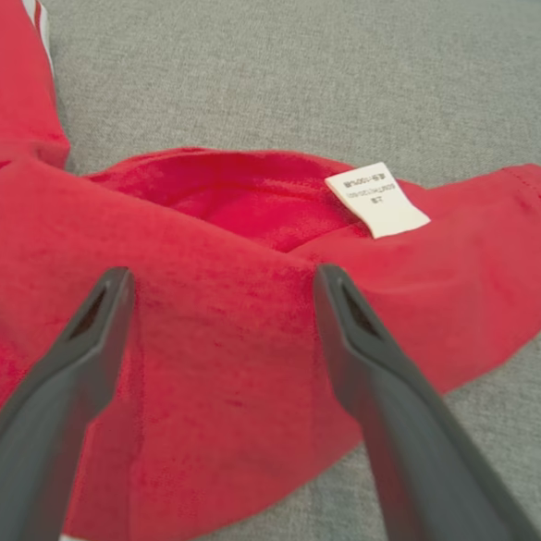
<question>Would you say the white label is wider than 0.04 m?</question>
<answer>No.</answer>
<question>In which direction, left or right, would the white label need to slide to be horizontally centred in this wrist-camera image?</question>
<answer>Left.</answer>
